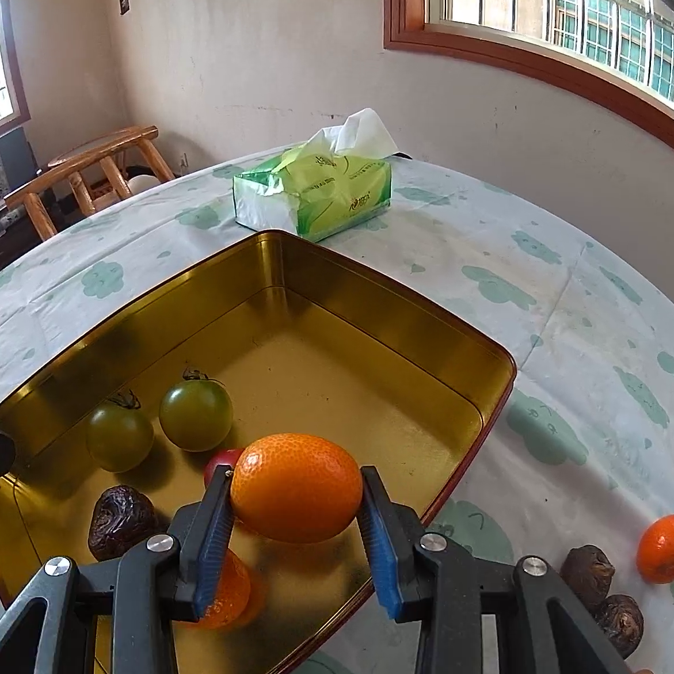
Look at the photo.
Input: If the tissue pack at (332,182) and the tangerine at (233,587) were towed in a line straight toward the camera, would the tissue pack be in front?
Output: No.
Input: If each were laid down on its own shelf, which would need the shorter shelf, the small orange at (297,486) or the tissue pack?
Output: The small orange.
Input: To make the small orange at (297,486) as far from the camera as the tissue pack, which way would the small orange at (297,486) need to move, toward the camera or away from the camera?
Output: Away from the camera.
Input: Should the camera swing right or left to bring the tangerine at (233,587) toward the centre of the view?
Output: Left.
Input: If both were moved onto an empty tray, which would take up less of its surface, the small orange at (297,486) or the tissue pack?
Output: The small orange.
